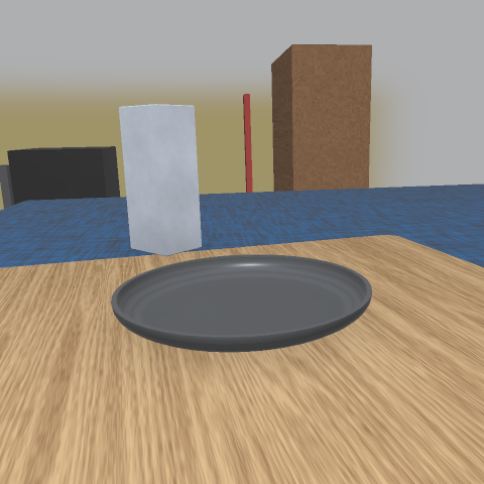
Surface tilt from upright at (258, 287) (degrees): 90
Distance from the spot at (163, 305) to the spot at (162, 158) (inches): 6.7
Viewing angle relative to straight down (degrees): 77
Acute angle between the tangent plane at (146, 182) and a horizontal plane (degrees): 90
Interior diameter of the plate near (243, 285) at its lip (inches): 6.3
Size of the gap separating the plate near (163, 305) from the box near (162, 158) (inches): 3.4
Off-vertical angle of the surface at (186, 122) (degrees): 0
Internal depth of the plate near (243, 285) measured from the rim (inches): 0.6
